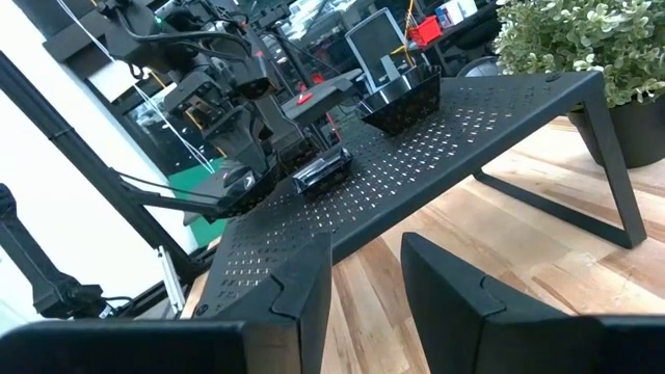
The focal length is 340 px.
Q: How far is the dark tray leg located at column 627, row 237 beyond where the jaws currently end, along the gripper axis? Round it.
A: To be level with the dark tray leg located at column 627, row 237, the gripper must still advance 14 centimetres.
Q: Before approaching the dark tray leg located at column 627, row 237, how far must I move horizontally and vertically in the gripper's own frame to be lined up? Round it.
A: To center the dark tray leg located at column 627, row 237 on the tool axis, the gripper moves 22 centimetres right and 8 centimetres down.
